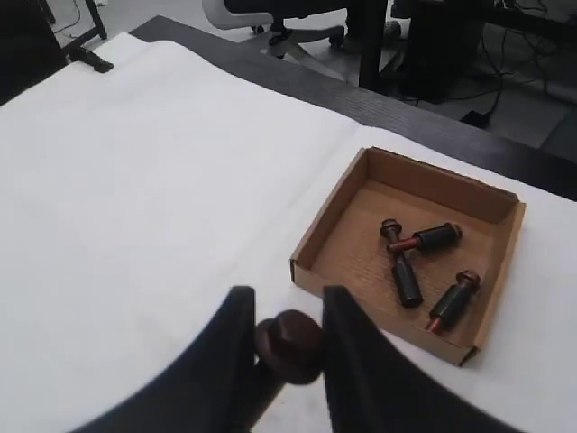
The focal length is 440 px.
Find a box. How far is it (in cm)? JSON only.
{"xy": [341, 250], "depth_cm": 41.5}
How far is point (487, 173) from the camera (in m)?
0.47
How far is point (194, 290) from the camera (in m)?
0.39
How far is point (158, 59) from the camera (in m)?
0.62
